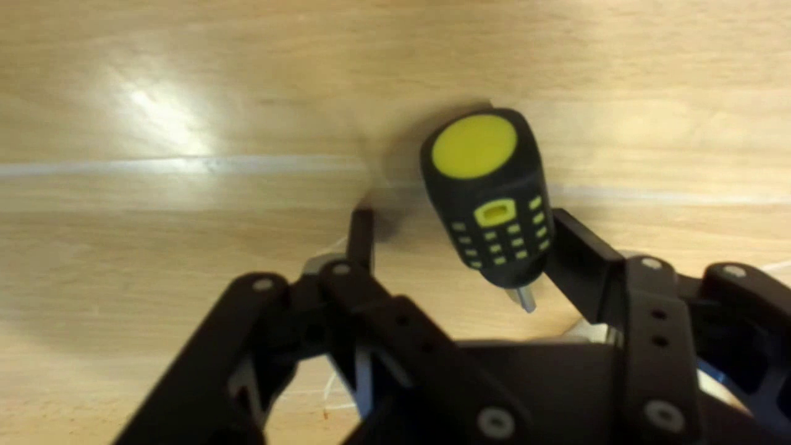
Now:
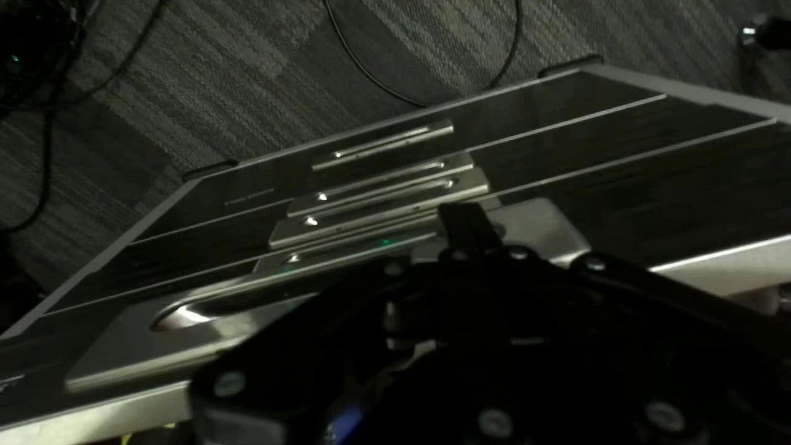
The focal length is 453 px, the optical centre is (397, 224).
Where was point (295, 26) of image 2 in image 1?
out of view
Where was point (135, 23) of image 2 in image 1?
out of view
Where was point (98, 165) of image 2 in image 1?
out of view
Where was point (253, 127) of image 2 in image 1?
out of view
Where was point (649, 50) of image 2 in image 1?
out of view
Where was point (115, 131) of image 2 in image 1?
out of view
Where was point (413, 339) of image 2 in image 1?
on the gripper
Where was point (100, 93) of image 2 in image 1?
out of view
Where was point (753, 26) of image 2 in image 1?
out of view
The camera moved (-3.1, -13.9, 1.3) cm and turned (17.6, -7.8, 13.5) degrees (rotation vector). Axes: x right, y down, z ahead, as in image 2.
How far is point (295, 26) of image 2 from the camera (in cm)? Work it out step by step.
Match in image 1: out of view, so can't triangulate
Estimated depth ~ 117.8 cm
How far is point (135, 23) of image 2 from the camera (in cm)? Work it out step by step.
Match in image 1: out of view, so can't triangulate
Estimated depth ~ 116.7 cm
